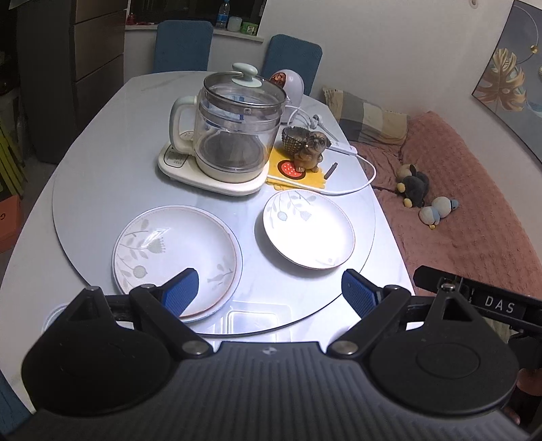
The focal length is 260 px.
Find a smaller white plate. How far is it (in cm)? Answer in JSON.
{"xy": [307, 227], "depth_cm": 51.3}
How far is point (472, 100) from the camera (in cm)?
133.6
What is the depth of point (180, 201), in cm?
47.2
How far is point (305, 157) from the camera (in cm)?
59.7
